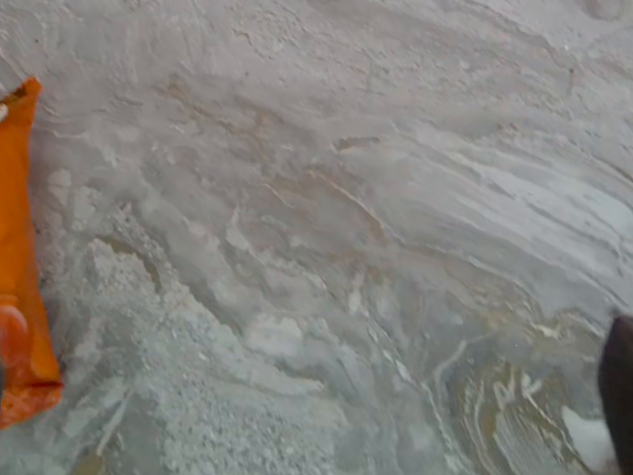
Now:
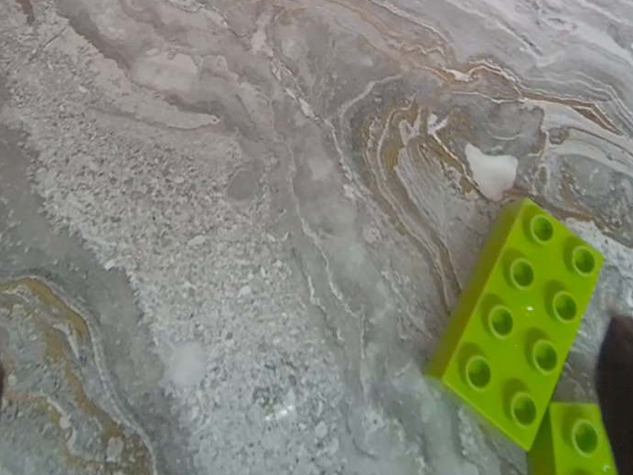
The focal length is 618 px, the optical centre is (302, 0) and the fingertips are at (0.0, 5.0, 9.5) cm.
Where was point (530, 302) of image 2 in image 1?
out of view
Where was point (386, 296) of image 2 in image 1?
out of view
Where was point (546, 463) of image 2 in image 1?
out of view
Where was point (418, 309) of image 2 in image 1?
out of view
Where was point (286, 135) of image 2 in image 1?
[386, 401]
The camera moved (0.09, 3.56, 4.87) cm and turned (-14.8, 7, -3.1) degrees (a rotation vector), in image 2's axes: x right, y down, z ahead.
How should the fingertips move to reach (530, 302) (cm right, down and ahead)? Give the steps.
In image 1: out of view, so can't triangulate
Depth by eye ≈ 20.3 cm
Right of the camera ≈ 7.5 cm
Down from the camera ≈ 9.3 cm
Offset = (right, down, depth) − fingertips = (7.5, 9.3, 20.3) − (0.0, 5.0, 9.5) = (7.5, 4.3, 10.8) cm
If I closed now, would that point be between the fingertips? no
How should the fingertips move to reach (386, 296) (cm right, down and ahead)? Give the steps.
In image 1: out of view, so can't triangulate
Depth by eye ≈ 21.5 cm
Right of the camera ≈ 2.9 cm
Down from the camera ≈ 9.7 cm
Offset = (right, down, depth) − fingertips = (2.9, 9.7, 21.5) − (0.0, 5.0, 9.5) = (2.9, 4.7, 12.0) cm
If I closed now, would that point be between the fingertips? no
